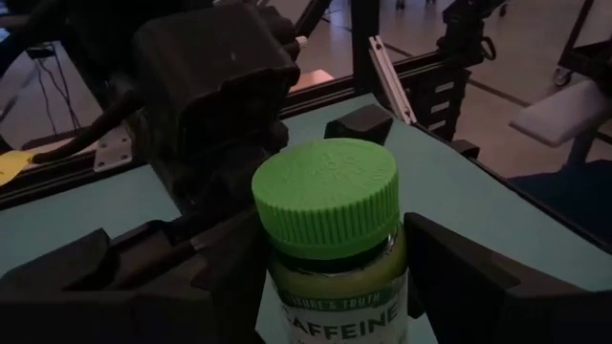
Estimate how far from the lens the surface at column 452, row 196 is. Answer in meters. 0.349m
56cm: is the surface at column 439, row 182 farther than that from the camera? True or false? false
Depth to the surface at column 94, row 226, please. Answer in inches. 14.2in
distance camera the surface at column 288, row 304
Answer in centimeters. 9.2cm
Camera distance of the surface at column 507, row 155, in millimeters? 1545mm
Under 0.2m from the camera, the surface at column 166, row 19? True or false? true
